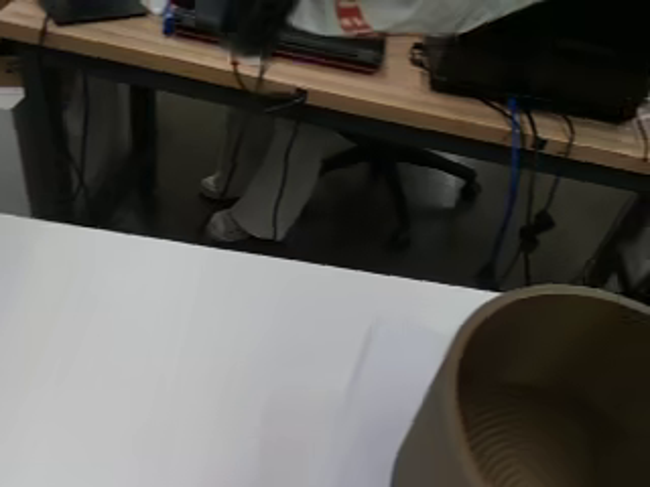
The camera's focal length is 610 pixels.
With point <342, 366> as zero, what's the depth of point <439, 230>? Point <439, 230> is 139.4 centimetres farther back.
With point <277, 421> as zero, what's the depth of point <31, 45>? Point <31, 45> is 58.7 centimetres farther back.
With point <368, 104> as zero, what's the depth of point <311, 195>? Point <311, 195> is 89.8 centimetres farther back.
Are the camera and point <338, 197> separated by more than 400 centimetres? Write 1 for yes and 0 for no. 0
